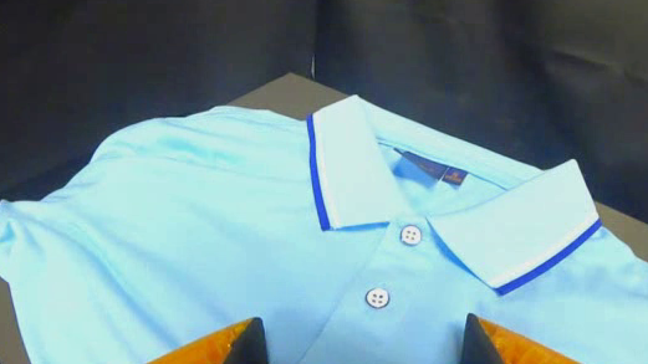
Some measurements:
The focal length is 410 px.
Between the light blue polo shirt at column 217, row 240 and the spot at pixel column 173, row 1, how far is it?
531 mm.
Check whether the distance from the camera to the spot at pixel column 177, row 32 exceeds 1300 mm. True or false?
False.
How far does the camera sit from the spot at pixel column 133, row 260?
179 mm.
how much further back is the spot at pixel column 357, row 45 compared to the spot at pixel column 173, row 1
218 mm.
